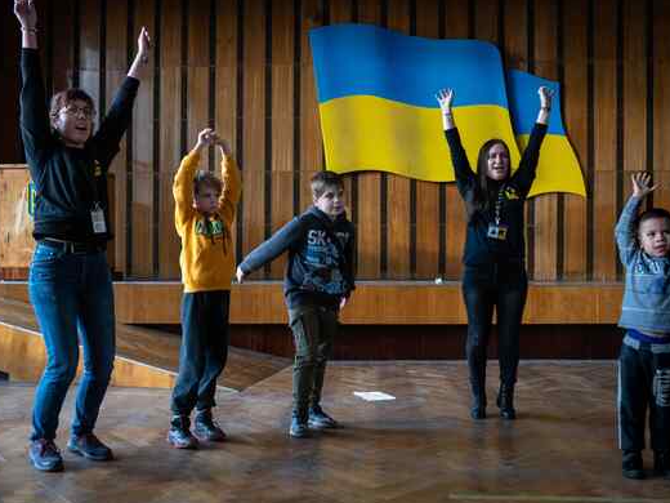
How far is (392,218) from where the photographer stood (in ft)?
23.9

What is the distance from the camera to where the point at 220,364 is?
3.08 m

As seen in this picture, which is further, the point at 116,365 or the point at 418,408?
the point at 116,365

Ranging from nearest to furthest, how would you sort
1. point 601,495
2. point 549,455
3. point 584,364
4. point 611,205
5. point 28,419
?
1. point 601,495
2. point 549,455
3. point 28,419
4. point 584,364
5. point 611,205

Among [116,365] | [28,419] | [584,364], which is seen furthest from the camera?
[584,364]

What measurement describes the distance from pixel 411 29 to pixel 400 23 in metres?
0.12

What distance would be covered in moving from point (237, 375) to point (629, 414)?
2715 millimetres

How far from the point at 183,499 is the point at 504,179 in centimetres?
209

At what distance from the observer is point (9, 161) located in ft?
24.7

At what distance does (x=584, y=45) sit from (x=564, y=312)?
2.77m

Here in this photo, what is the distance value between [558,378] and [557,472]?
2492mm

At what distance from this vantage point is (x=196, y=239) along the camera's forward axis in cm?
303

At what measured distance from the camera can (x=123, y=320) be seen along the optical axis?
6029 millimetres

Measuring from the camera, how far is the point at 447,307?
6.05 m

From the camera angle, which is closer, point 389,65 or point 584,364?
point 584,364

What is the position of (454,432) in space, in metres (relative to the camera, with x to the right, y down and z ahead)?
(0.51, 0.78, 3.25)

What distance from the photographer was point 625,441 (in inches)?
102

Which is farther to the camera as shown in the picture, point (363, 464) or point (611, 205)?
point (611, 205)

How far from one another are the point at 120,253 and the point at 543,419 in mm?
4971

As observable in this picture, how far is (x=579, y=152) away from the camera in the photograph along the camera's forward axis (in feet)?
23.6

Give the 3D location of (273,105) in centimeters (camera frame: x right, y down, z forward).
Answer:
(-60, -143, 737)

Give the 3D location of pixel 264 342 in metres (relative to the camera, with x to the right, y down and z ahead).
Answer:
(-0.58, 0.75, 6.21)

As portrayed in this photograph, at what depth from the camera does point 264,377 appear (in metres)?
4.97
